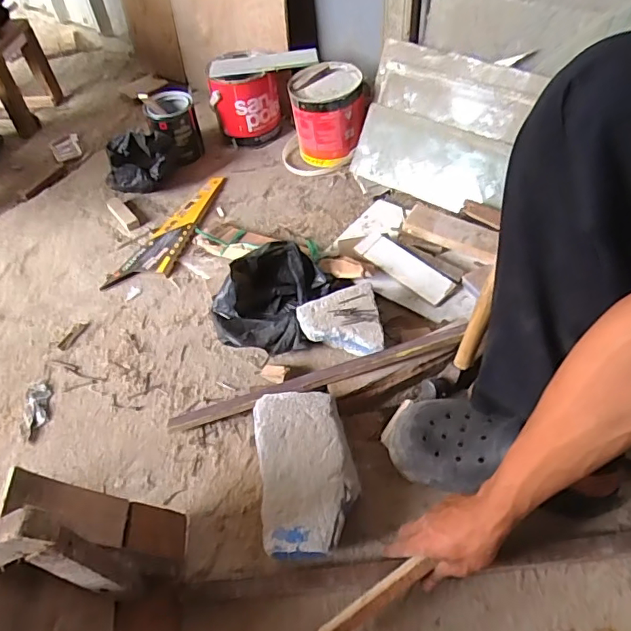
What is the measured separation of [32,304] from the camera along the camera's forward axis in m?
0.942

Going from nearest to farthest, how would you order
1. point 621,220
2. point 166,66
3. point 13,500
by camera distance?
point 621,220 < point 13,500 < point 166,66

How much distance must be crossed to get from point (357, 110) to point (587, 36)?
415 millimetres

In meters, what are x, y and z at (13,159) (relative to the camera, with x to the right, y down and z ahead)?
(-0.758, -0.392, 1.299)

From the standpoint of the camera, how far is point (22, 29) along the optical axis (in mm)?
1284

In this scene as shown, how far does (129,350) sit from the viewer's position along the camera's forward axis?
2.791 ft

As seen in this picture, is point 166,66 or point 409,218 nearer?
point 409,218

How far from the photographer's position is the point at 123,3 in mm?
1466

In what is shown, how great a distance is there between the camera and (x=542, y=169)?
1.236 ft

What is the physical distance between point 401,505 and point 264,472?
186 mm

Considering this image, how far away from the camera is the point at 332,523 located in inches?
22.94

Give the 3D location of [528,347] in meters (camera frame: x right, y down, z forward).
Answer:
(0.211, 0.031, 0.506)

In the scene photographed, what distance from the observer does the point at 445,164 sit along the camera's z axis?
1.021m

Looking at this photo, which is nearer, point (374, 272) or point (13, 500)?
point (13, 500)

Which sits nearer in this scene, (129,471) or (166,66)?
(129,471)

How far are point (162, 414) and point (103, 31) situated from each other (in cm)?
147.1

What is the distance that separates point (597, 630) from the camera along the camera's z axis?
0.554 m

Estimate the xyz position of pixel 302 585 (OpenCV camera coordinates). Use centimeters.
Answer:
(-1.4, 31.1, 58.2)

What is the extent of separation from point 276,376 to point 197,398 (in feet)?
0.415

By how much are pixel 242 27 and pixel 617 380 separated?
44.26 inches

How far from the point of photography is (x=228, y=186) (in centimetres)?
111.0

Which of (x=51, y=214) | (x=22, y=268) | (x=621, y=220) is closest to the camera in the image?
(x=621, y=220)

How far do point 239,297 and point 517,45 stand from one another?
665 mm
